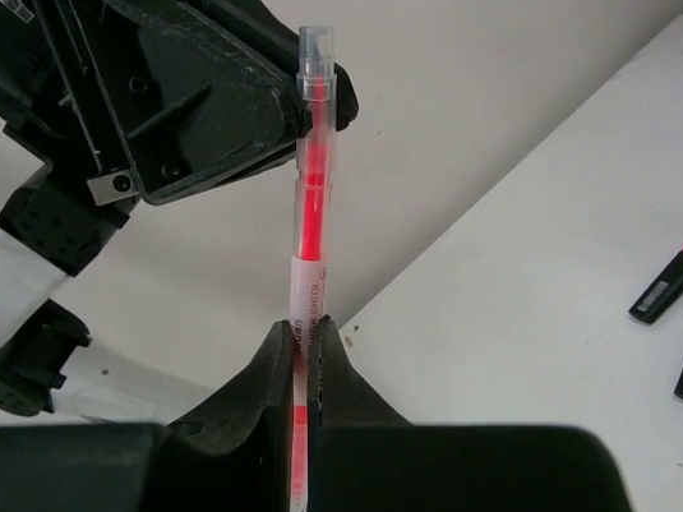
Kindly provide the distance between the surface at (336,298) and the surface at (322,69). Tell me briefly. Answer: 71.5 cm
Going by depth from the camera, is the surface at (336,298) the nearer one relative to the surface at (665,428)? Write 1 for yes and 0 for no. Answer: 0
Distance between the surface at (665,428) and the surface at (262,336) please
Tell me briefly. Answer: 57.5 cm or so.
